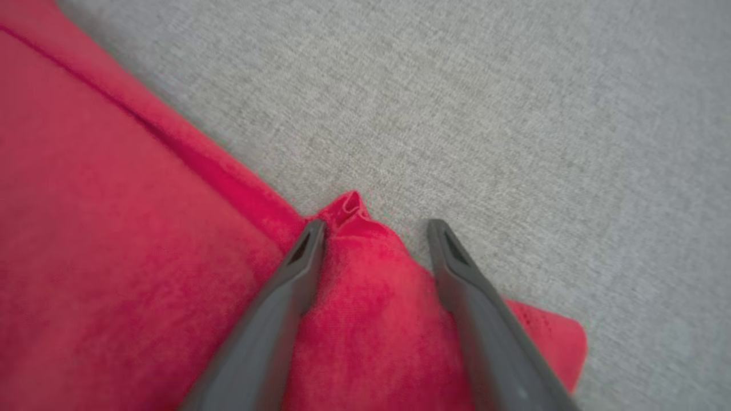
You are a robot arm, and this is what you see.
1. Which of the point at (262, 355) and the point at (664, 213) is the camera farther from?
point at (664, 213)
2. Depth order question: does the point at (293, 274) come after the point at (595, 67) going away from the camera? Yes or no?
no
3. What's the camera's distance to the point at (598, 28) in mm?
122
